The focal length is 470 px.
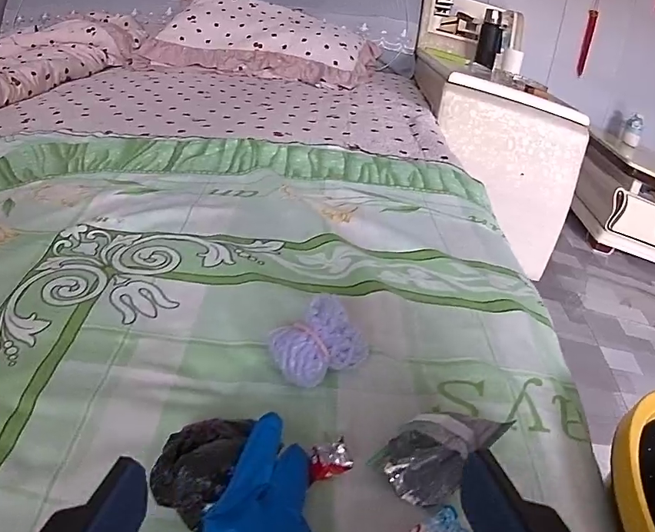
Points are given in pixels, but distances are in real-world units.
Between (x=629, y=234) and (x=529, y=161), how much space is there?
38.73 inches

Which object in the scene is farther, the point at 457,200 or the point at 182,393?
the point at 457,200

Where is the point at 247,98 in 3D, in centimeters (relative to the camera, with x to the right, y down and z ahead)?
(-21.5, -47.3, 125.6)

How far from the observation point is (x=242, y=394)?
1.102 feet

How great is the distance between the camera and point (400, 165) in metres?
0.788

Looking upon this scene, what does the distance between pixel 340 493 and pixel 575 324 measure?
4.465 feet

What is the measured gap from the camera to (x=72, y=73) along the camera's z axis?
4.332ft

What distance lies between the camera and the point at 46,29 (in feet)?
4.516

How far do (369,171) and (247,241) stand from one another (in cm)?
30.3

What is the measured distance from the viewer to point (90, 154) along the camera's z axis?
0.733 metres

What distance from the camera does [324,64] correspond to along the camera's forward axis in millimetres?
1492

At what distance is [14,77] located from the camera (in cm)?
107.3

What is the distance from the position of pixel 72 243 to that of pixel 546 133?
122.7cm

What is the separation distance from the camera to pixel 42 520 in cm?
21.5

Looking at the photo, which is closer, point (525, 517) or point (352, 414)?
point (525, 517)

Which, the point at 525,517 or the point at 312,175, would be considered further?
the point at 312,175

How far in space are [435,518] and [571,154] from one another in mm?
1278

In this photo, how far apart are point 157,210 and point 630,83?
2.603m

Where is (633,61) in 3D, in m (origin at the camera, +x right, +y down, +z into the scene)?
(1.660, -1.187, 2.019)

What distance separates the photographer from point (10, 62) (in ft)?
4.030

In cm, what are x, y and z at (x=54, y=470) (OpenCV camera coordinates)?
(-17.7, 12.7, 24.8)

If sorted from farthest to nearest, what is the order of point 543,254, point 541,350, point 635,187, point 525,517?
point 635,187 > point 543,254 > point 541,350 > point 525,517

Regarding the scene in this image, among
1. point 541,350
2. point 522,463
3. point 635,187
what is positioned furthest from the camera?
point 635,187
